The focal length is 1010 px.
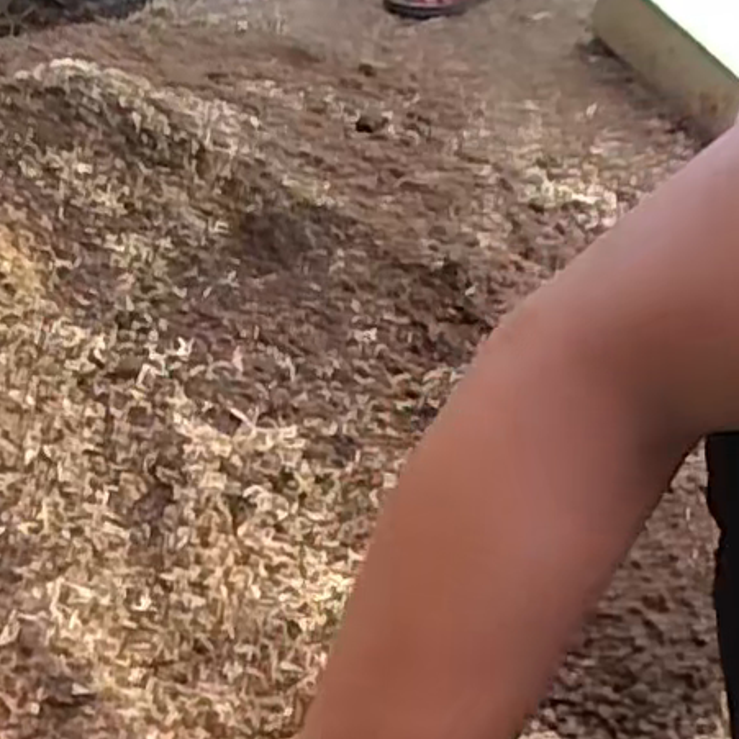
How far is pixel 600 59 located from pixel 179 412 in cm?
83.4

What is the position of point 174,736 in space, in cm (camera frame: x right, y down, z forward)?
(-10.8, 20.0, 57.9)

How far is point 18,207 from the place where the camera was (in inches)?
24.72

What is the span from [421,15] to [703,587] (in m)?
0.917

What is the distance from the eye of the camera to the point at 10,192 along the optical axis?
62.6cm

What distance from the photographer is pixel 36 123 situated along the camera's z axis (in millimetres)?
642

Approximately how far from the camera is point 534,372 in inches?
12.60

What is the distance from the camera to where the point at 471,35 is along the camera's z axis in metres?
1.304

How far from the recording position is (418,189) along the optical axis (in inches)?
32.34

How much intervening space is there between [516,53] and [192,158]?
2.349 ft

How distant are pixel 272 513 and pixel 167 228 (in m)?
0.200

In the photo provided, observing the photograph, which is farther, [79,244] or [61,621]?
[79,244]

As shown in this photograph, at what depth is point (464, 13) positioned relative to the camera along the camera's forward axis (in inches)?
53.13

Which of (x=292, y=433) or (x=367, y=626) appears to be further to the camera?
(x=292, y=433)

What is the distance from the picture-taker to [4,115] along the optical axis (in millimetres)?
634

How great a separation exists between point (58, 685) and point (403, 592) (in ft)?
1.019

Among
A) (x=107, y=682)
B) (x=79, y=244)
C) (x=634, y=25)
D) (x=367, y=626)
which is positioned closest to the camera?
(x=367, y=626)

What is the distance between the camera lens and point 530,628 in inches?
12.83

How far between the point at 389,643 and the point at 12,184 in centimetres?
42.9

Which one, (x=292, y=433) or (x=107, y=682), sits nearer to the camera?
(x=107, y=682)

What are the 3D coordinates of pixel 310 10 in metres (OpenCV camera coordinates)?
(-0.079, -0.487, 1.329)

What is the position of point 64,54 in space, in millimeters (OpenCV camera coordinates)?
(-216, -223, 686)

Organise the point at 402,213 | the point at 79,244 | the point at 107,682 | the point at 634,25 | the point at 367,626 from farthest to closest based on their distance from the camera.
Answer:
the point at 634,25
the point at 402,213
the point at 79,244
the point at 107,682
the point at 367,626
